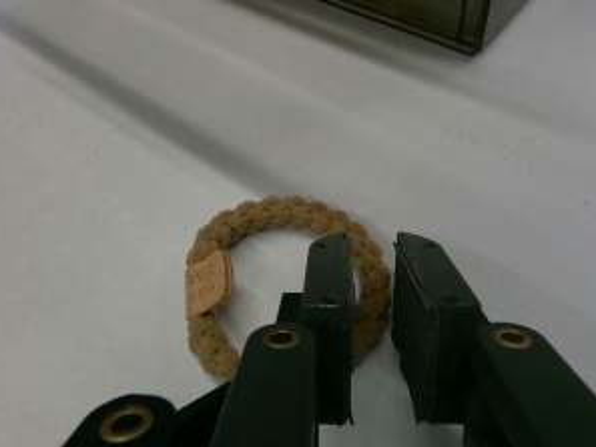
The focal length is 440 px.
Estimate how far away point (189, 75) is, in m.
0.170
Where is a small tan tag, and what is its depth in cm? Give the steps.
Pixel: (209, 277)
Opposite edges: (208, 257), (211, 308)
Apparent size = sqrt((211 - 208)^2 + (308 - 257)^2) = 51 px
Real size ≈ 1.4 cm
Depth = focal length * real size / apparent size = 440 * 1.4 / 51 = 12.1 cm
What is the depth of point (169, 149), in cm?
15.2
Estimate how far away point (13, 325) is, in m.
0.125
